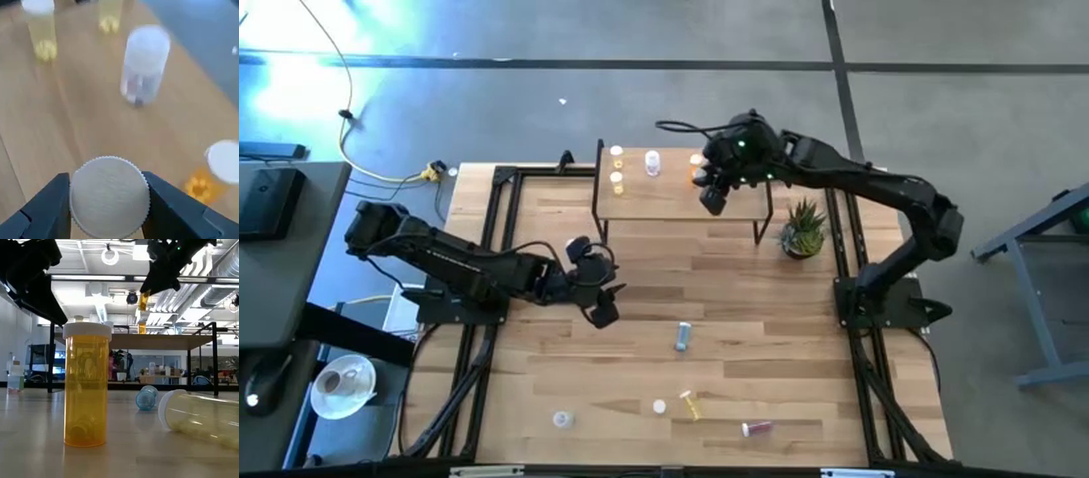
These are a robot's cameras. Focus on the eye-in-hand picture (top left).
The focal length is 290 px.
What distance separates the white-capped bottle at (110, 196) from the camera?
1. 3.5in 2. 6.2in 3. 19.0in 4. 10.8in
1
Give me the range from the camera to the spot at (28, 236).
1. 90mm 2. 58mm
2
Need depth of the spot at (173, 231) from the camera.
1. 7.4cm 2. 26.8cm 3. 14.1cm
1
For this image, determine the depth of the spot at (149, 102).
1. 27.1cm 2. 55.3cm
1
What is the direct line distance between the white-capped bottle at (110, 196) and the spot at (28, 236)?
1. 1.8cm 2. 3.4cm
2
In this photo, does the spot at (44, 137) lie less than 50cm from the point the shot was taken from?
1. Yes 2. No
1
